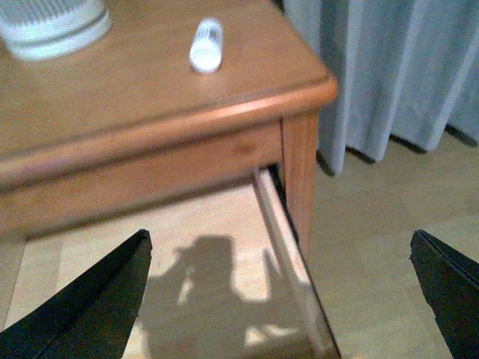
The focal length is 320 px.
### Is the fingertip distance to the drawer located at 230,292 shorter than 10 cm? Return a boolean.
false

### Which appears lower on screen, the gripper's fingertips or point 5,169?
the gripper's fingertips

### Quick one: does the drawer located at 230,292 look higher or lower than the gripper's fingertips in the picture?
lower

